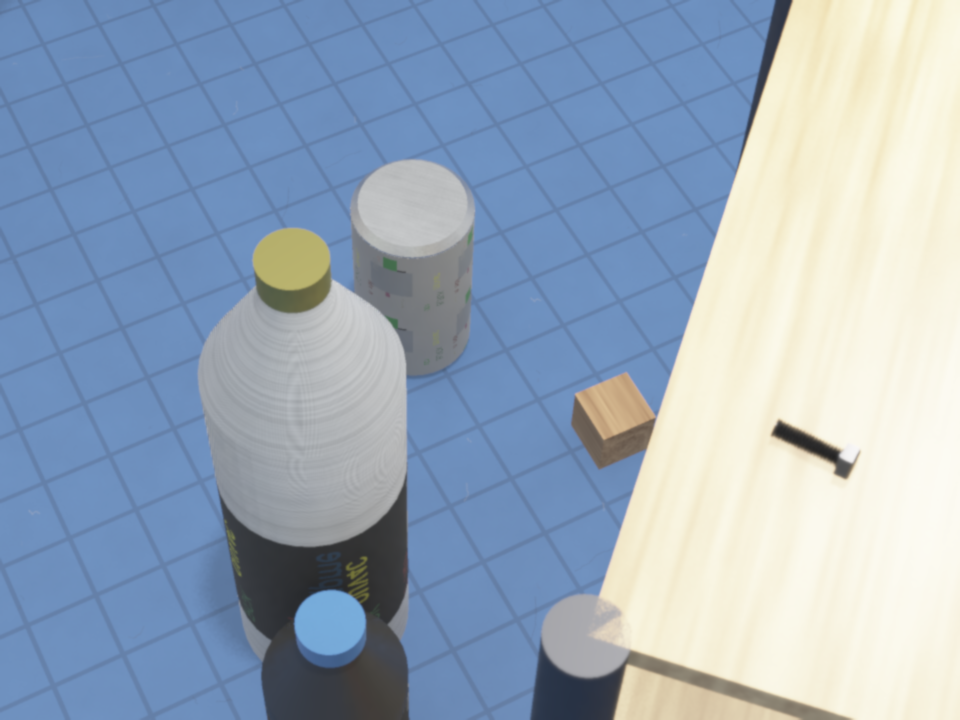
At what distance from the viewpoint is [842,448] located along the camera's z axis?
42.0 centimetres

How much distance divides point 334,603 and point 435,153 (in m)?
0.43

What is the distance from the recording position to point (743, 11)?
121.8cm

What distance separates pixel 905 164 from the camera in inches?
18.38

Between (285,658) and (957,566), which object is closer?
(957,566)

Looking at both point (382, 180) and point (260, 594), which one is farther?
point (382, 180)

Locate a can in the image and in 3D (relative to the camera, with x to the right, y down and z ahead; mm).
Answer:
(416, 257), at (-33, -53, 953)

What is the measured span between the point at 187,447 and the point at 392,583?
18.7 cm

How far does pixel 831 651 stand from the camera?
39.2 centimetres

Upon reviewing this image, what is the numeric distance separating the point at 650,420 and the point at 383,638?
0.25 meters

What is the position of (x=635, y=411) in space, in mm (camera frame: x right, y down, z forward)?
(85, 28, 1004)

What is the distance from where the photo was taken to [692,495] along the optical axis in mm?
412

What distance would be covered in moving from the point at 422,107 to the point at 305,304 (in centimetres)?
47.4

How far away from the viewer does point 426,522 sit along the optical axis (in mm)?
1000

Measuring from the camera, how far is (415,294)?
980 mm

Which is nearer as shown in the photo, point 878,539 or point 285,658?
point 878,539

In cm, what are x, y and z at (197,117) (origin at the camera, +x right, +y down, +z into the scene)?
(-17.8, -15.3, 115.4)

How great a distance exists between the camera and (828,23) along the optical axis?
493 millimetres
